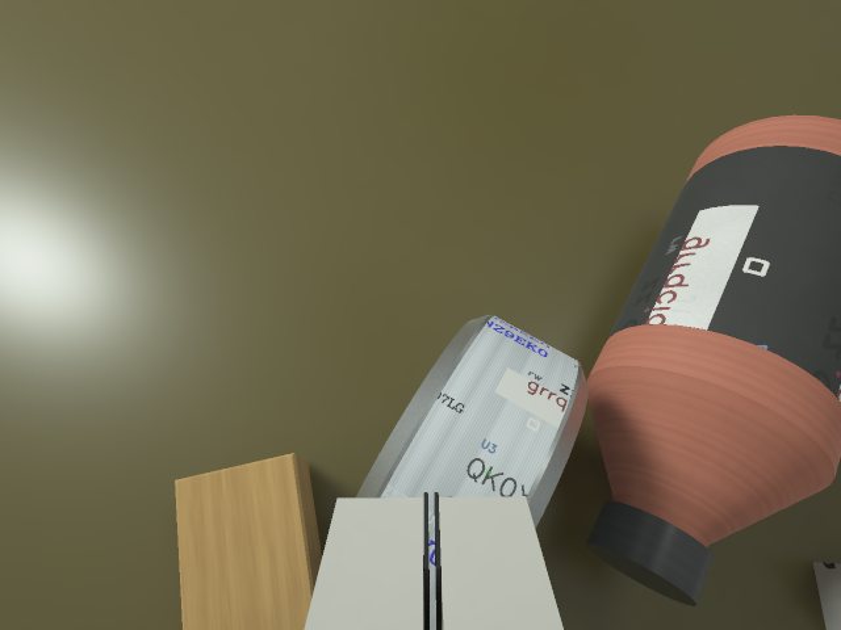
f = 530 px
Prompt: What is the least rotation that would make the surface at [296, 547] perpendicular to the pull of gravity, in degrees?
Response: 0

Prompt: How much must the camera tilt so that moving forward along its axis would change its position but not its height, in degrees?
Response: 67

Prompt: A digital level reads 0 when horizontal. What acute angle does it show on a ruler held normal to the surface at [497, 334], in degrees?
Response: 47

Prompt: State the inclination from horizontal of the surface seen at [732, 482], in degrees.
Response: 38

